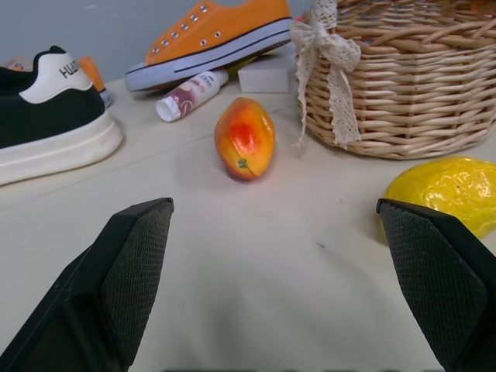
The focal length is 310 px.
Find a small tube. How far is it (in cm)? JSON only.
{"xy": [202, 87], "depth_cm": 41.7}
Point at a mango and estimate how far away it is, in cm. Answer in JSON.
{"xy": [245, 132], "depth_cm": 24.6}
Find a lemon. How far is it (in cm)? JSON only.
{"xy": [457, 186], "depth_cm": 16.0}
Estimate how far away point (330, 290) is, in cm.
16.7
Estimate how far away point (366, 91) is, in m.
0.23
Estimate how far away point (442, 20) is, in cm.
31.7
